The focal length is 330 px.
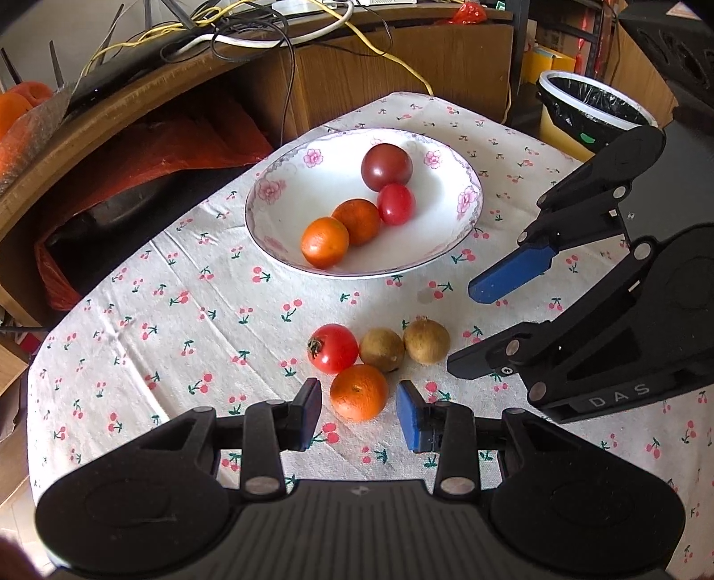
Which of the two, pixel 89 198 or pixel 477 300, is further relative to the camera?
pixel 89 198

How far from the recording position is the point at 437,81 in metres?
0.388

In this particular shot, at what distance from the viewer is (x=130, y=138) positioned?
0.293 meters

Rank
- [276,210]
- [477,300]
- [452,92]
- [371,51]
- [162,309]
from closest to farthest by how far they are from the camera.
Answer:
1. [477,300]
2. [162,309]
3. [276,210]
4. [371,51]
5. [452,92]

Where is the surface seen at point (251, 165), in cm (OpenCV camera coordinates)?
(-13.2, -17.6, 36.4)

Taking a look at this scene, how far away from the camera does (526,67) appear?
25.90 inches

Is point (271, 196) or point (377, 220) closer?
point (377, 220)

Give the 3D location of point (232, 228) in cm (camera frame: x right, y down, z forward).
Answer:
(-10.6, -6.8, 26.0)

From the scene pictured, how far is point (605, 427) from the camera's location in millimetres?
148

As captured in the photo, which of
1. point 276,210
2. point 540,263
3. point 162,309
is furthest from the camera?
point 276,210

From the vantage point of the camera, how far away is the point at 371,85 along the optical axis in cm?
34.6

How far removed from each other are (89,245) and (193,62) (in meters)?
0.245

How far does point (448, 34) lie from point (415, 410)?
0.490 m

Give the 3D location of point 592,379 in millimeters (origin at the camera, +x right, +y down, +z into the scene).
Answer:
(70, 21, 79)

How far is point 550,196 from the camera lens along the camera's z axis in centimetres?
14.1

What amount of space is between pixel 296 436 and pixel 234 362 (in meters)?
0.111

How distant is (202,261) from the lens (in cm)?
24.5

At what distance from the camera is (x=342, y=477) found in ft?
0.506

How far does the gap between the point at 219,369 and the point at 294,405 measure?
0.348 feet

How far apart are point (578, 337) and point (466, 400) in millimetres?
90

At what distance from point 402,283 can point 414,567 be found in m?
0.193

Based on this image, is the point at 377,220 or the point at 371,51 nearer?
the point at 377,220

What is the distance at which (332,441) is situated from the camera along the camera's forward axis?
166mm
